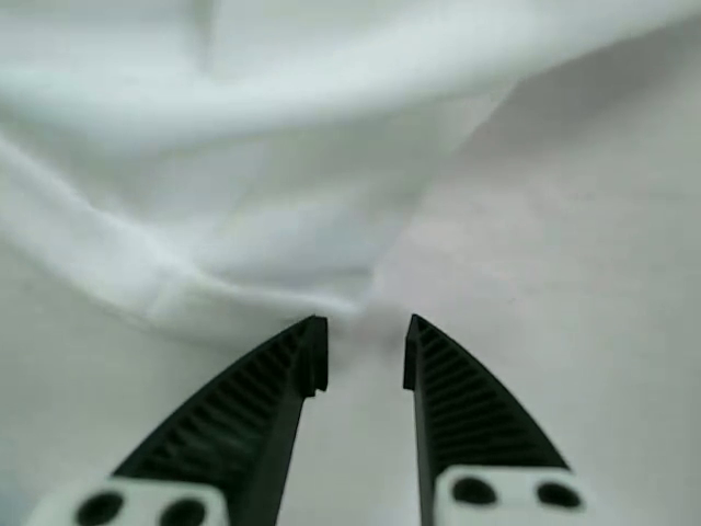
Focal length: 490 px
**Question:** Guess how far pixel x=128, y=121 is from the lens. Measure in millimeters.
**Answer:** 107

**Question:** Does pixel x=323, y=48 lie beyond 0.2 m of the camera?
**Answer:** Nope.

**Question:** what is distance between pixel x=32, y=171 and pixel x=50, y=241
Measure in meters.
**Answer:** 0.017

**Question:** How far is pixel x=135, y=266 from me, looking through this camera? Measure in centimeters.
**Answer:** 12.2

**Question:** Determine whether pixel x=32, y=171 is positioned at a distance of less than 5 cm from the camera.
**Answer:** Nope.

